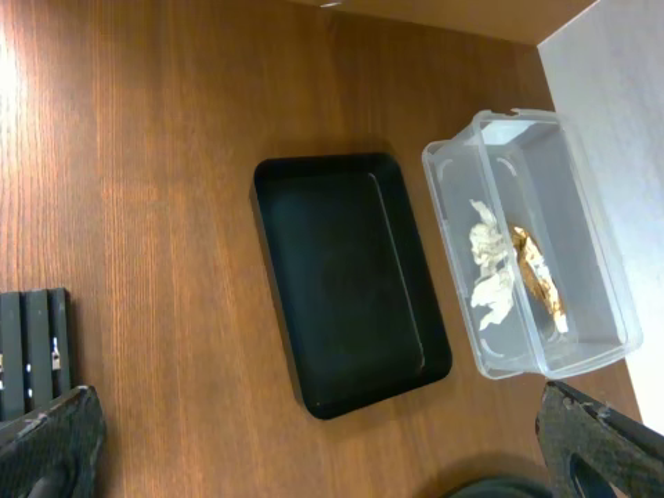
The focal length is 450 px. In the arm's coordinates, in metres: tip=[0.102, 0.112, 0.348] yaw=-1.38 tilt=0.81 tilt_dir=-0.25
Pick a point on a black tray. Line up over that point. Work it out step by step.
Black tray: at (352, 278)
Spot straight below the gripper: (164, 373)
Offset right in the image ≈ 0.200 m
Offset up in the image ≈ 0.108 m
Image right, in the arm's axes = (cos(yaw), sin(yaw)) = (cos(-1.38), sin(-1.38)) = (0.190, -0.982)
Image up, in the arm's axes = (-sin(yaw), cos(yaw)) = (0.982, 0.190)
Move = offset right × image right + offset up × image up = 0.200 × (0.190, -0.982) + 0.108 × (0.982, 0.190) = (0.144, -0.176) m
Target = tip + move = (0.102, 0.112) + (0.144, -0.176) = (0.246, -0.064) m
Distance to move = √(0.144² + (-0.176)²) = 0.227 m
Already lined up (within 0.02 m)? 0.227 ≥ 0.02, so no
